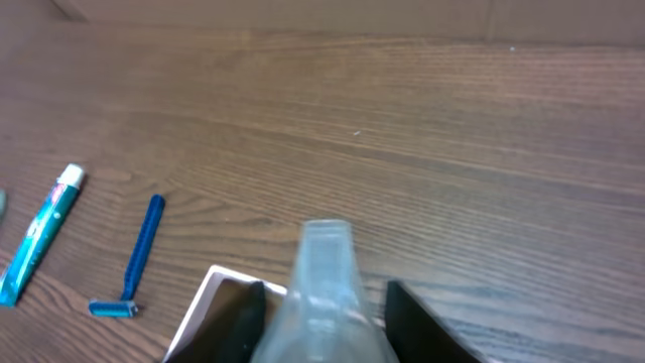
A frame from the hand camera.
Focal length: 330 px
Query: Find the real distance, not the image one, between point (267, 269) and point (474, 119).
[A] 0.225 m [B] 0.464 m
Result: A
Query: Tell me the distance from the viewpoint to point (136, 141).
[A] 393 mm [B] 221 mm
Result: A
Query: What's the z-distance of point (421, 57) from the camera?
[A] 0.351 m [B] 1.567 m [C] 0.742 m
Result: A
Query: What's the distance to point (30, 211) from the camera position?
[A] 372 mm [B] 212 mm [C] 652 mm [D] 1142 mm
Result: A
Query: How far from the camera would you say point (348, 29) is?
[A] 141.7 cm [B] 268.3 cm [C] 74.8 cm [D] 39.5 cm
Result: D
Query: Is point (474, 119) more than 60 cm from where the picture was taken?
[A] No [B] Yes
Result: A
